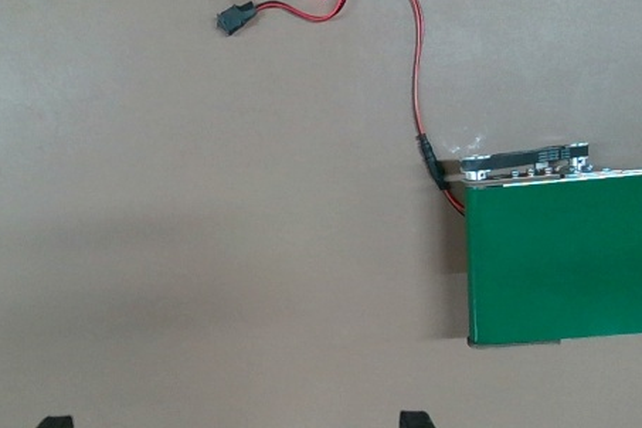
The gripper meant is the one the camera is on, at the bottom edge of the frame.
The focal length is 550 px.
The conveyor belt at pixel (597, 247) lies roughly 437 millimetres from the fingertips.
